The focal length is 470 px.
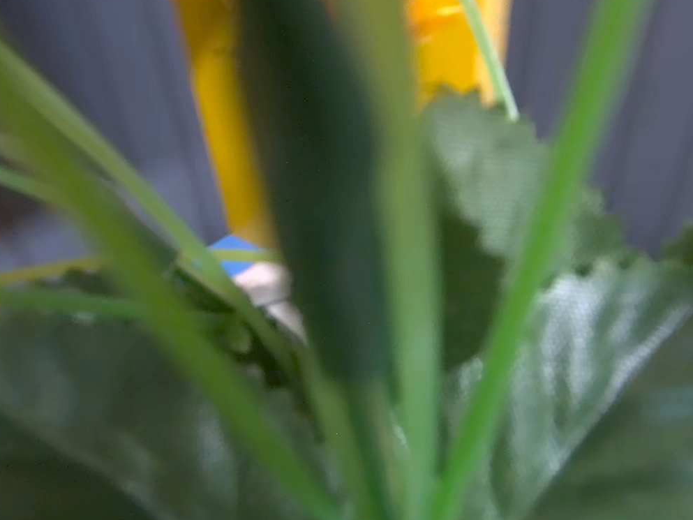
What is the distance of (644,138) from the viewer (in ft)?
1.482

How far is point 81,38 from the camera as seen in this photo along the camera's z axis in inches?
15.49

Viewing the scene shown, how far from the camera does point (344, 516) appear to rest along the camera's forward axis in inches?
2.55

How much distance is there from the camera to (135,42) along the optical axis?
0.426 m

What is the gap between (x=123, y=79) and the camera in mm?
426

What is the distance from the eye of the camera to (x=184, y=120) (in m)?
0.477

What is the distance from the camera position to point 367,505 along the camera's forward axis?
0.067 meters

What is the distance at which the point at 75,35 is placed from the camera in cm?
39.0

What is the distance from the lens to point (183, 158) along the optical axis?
1.598 feet
